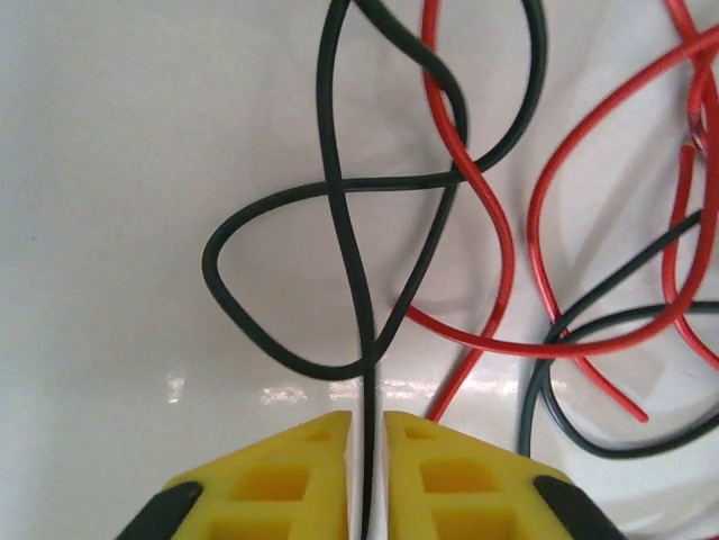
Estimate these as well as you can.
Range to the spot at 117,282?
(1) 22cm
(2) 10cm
2

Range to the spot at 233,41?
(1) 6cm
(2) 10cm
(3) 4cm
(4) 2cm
2

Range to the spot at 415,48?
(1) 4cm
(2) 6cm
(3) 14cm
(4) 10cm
4

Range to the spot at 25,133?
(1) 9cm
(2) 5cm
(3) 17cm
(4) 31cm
1

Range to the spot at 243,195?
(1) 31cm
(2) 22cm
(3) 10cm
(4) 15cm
3

